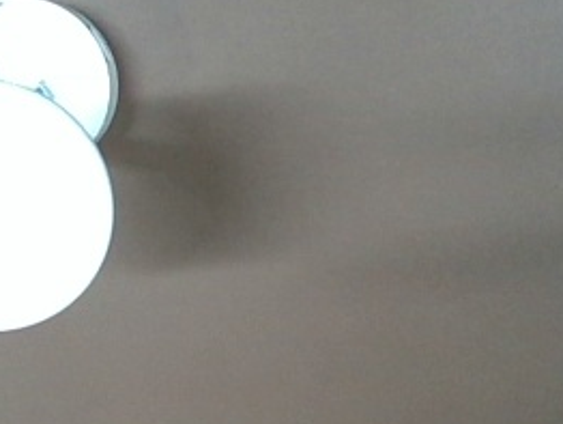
How far off is pixel (x=316, y=1) from whoever took this picture? Give it in cm. A rough figure will do. Return JSON.
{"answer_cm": 58}

Depth of pixel (x=542, y=29) from the viewer? Give it in cm. A rough figure will do. Return JSON.
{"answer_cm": 59}

Camera-to-pixel (x=372, y=212) range? Give it in cm. A rough figure will do. Return JSON.
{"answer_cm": 61}

What depth does the camera see pixel (x=331, y=422) at? Give it in cm. A rough figure will do. Return JSON.
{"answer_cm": 64}

